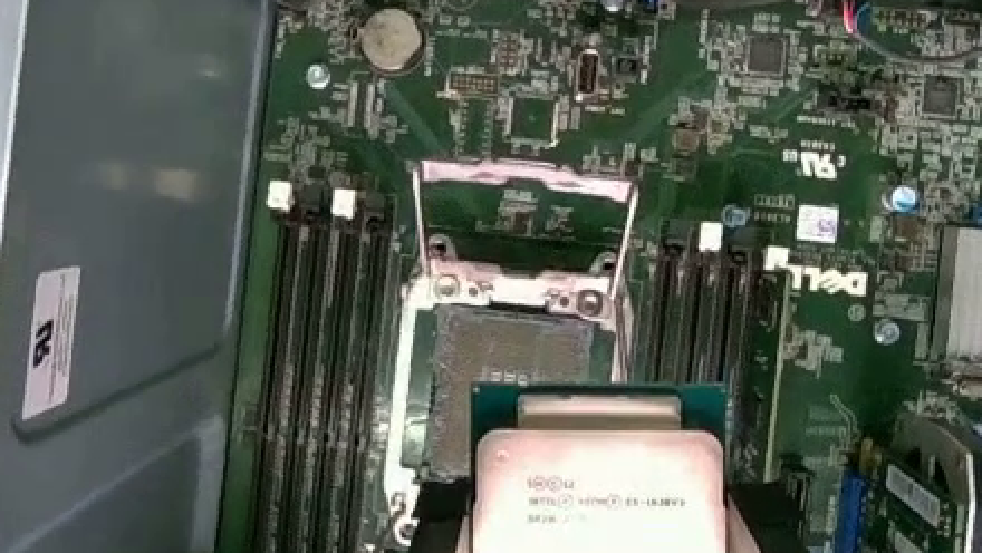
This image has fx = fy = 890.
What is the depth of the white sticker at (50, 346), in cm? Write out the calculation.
Physical size ≈ 3.1 cm
Opposite edges: (43, 413), (60, 269)
Size in the image = sqrt((60 - 43)^2 + (413 - 269)^2) = 145 px
Depth = focal length * physical size / size in the image = 890 * 3.1 / 145 = 19.0 cm
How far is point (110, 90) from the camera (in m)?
0.20
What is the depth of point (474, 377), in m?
0.29
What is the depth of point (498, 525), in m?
0.15
